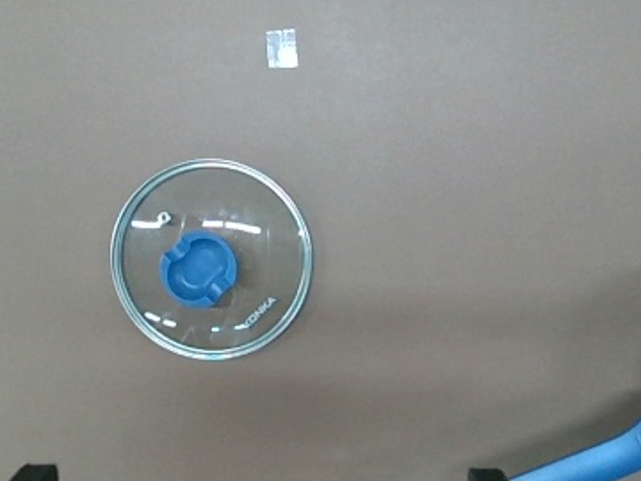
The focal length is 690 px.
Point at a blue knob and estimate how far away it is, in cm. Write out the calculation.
Pixel: (200, 266)
Opposite edges: (172, 297), (226, 242)
Span in pixels = sqrt((226 - 172)^2 + (297 - 242)^2) = 77 px
Actual span: about 6.1 cm
Depth = focal length * actual span / span in pixels = 690 * 6.1 / 77 = 54.7 cm
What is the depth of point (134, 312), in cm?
59.6
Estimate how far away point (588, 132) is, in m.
0.565
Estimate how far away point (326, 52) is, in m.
0.569
